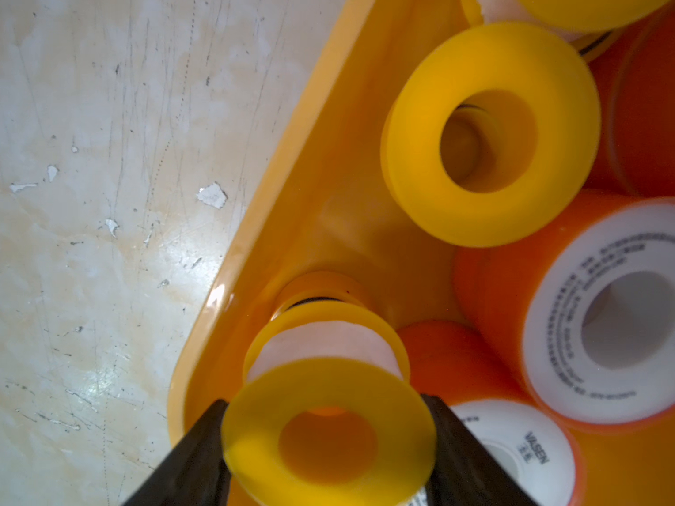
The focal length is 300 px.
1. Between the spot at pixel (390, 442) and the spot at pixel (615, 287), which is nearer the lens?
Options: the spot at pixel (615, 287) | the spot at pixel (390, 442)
the spot at pixel (390, 442)
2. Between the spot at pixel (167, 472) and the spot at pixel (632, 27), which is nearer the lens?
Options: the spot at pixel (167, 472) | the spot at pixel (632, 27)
the spot at pixel (167, 472)
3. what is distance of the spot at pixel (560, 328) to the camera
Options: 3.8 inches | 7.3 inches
3.8 inches
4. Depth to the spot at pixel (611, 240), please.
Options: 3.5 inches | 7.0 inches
3.5 inches
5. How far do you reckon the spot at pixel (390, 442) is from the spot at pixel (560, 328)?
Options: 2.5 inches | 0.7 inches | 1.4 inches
2.5 inches
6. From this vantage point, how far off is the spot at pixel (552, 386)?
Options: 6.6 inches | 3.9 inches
3.9 inches
